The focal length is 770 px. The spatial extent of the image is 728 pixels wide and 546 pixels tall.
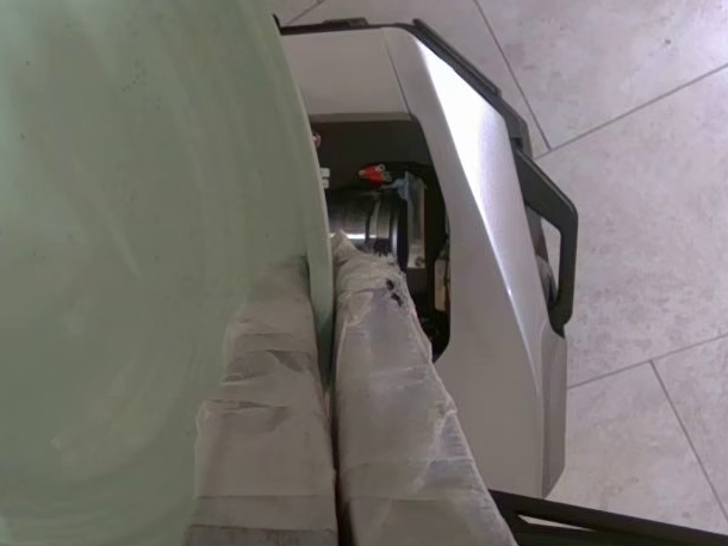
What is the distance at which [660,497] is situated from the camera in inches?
47.77

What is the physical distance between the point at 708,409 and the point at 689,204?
0.993 feet

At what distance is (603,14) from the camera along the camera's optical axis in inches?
39.78

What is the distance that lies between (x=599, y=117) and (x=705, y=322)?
316 millimetres

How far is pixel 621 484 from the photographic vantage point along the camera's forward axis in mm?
1222

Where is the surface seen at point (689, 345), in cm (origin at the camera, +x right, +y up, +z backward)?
(44.3, -10.2, -112.4)

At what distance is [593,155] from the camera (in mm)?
1069

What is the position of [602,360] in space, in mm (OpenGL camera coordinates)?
(339, -128, -1161)

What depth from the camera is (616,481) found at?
1223 mm

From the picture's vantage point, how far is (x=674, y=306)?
1112 mm

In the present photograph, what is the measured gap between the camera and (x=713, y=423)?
3.787ft

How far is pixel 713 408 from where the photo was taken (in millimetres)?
1146

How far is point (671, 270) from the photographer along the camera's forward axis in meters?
1.095

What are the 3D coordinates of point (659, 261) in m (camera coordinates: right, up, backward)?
(0.391, 0.013, -1.096)
